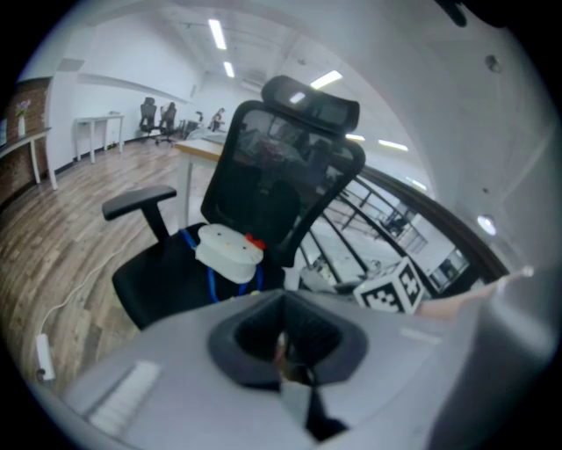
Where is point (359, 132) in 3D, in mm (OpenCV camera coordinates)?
(3009, -3614, 4019)

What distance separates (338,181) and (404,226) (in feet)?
14.56

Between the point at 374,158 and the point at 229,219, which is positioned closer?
the point at 229,219

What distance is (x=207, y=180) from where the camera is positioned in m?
1.86

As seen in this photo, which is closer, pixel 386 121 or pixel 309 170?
pixel 309 170

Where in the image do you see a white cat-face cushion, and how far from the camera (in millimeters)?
(229, 248), 391 millimeters

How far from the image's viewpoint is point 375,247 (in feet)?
8.29

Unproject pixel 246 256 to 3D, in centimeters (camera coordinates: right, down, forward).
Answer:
(-11.0, 9.5, 39.7)

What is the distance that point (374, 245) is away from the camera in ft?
8.42

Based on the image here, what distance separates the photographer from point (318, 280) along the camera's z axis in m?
0.29

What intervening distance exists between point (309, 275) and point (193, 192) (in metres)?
1.75

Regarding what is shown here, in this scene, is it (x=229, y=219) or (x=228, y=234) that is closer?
(x=228, y=234)

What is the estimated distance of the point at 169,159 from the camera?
1930mm

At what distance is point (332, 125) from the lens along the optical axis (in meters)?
0.36

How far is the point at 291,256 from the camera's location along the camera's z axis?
50.5cm

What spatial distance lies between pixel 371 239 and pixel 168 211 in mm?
3601

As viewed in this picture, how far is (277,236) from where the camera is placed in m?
0.49

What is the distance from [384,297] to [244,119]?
640mm
